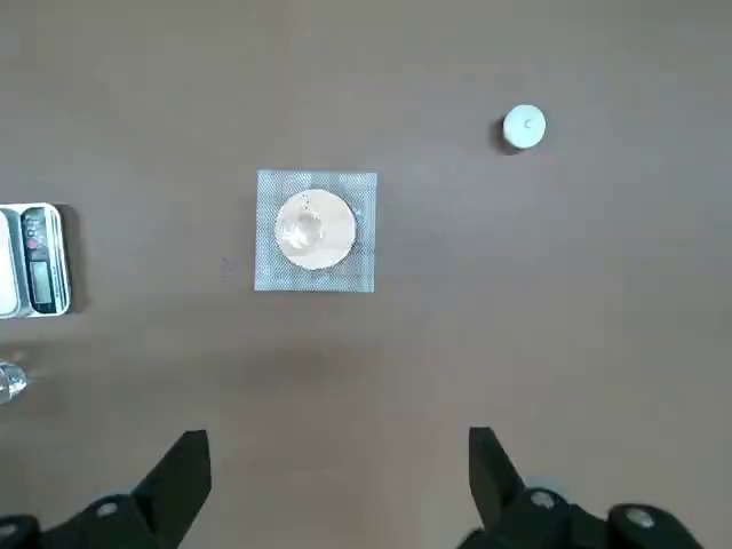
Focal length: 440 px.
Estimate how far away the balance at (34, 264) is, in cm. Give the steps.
True span: about 14.7 cm
Endpoints: (34, 204), (34, 316)
Span in pixels = 316 - 204 = 112 px
Distance from the camera = focal length * true span / span in pixels = 440 * 14.7 / 112 = 57.8 cm
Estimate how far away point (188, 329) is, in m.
0.604
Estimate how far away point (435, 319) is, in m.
0.600
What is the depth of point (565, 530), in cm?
8.9
